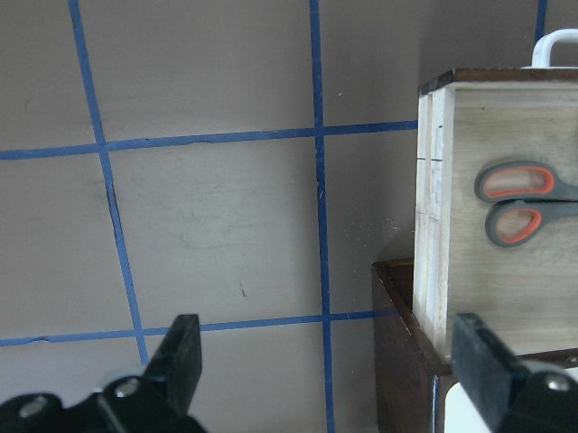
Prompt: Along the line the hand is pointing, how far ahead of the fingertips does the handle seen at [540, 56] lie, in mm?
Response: 200

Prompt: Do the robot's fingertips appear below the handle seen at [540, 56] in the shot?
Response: yes

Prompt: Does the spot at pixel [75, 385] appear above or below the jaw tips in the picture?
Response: below

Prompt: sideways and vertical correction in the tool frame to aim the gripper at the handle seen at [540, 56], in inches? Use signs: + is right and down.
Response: 6.8, -4.9

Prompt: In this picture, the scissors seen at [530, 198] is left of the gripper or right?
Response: right

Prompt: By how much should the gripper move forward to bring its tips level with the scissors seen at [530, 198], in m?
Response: 0.233

